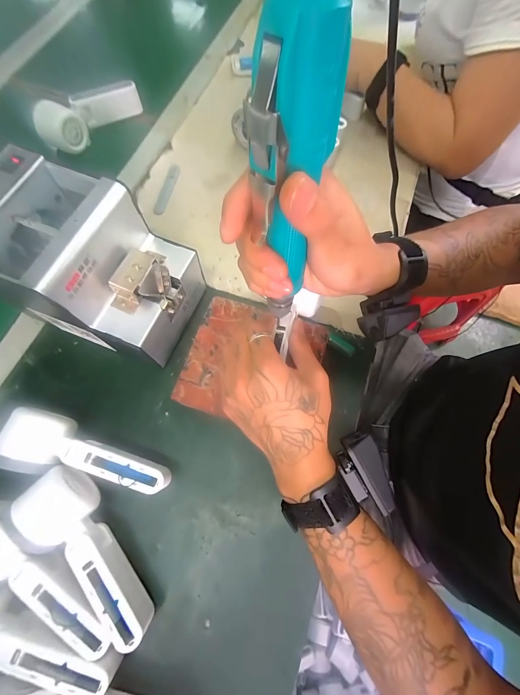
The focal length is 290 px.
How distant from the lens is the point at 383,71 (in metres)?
0.412

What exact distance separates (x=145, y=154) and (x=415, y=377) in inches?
22.74

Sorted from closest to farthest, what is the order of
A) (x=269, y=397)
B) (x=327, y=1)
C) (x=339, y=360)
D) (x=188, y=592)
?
(x=327, y=1)
(x=269, y=397)
(x=188, y=592)
(x=339, y=360)

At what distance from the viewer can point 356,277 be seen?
21.2 cm

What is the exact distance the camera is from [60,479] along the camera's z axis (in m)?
0.282

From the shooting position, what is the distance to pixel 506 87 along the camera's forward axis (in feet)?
1.130

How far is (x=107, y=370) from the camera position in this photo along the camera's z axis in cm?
35.9

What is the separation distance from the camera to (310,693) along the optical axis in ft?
2.173

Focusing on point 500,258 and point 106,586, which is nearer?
point 106,586

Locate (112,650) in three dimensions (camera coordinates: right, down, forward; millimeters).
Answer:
(-121, 251, 246)

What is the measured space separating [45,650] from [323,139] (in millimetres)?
414

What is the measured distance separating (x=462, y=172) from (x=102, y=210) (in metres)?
0.505

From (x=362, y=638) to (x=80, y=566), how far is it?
23.8cm

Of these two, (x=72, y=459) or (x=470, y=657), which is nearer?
(x=470, y=657)

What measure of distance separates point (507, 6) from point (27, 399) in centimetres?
69.6

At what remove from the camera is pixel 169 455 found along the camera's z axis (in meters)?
0.329

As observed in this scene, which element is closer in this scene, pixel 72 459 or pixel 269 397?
pixel 269 397

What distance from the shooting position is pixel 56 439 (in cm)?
29.6

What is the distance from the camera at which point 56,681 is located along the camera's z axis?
23.6 cm

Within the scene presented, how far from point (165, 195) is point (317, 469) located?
437mm

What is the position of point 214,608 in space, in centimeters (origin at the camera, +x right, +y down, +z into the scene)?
(-4.2, 24.9, 27.9)

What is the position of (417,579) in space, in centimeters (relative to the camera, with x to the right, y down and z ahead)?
(13.0, 18.9, 23.0)

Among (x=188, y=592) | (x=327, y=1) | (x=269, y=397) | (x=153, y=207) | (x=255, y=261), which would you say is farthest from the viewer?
(x=153, y=207)
